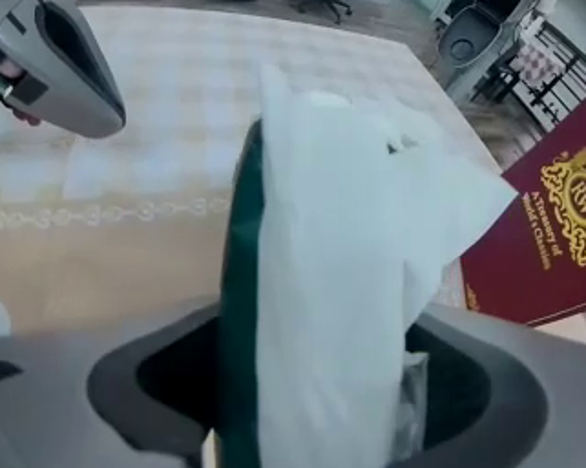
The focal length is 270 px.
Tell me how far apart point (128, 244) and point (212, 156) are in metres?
0.126

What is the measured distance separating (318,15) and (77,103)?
8.852 ft

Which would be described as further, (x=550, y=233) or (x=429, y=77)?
(x=429, y=77)

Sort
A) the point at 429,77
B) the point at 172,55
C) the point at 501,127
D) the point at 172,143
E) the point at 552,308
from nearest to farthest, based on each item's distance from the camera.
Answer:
the point at 552,308 < the point at 172,143 < the point at 172,55 < the point at 429,77 < the point at 501,127

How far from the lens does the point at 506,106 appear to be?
85.20 inches

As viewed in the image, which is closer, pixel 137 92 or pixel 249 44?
pixel 137 92

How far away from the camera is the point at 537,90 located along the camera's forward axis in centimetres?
211.1

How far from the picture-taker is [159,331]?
0.276 ft

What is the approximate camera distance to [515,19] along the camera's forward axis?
0.976 meters

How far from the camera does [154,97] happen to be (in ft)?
0.999

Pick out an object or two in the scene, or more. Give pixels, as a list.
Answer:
- tissue pack (320,289)

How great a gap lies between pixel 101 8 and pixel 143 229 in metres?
0.446

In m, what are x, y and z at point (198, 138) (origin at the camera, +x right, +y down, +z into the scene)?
(-0.112, -0.106, 0.300)

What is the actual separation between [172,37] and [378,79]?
14.88 inches

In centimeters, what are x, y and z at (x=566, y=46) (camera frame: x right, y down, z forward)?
(288.0, -179.5, 162.8)

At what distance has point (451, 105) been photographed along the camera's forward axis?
1.614ft

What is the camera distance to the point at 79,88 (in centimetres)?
12.6

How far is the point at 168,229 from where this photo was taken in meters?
0.254
